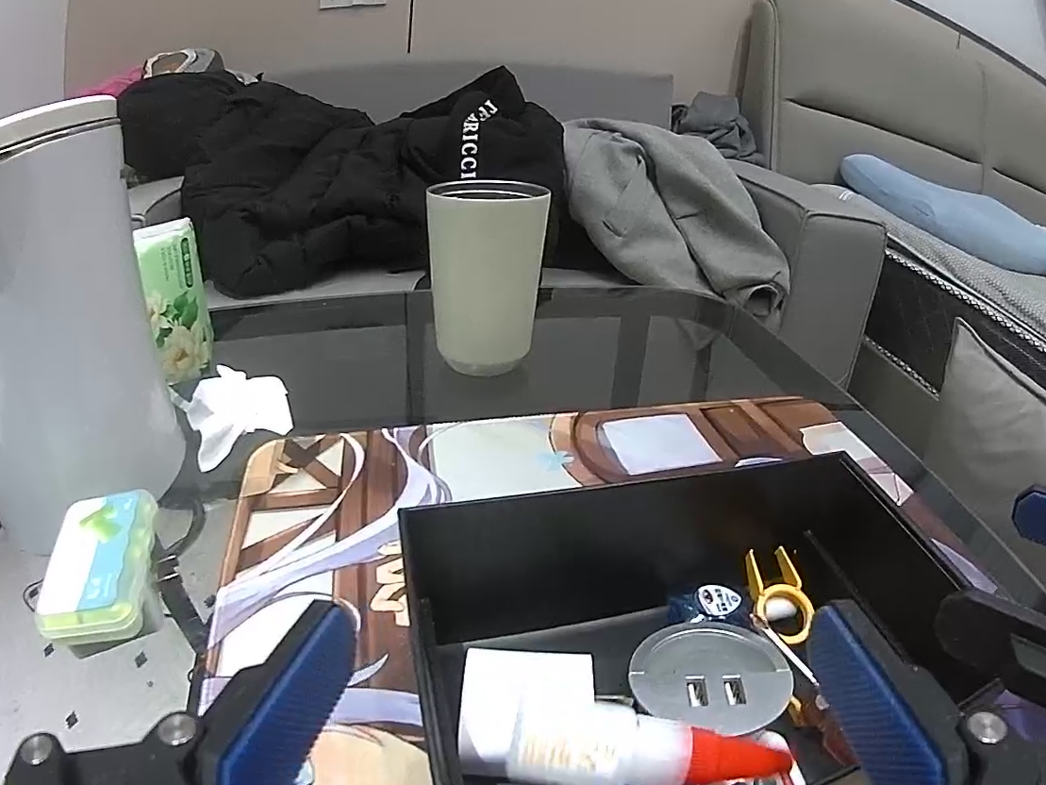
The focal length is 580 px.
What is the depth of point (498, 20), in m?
1.14
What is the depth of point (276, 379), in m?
0.35
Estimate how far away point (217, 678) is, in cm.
18.3
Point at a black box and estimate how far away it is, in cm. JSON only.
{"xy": [563, 569], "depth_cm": 20.6}
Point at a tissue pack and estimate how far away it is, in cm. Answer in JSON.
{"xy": [164, 249], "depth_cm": 30.9}
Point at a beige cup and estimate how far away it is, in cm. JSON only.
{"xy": [484, 224], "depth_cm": 34.4}
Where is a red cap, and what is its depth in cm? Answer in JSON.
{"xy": [720, 756], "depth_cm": 14.6}
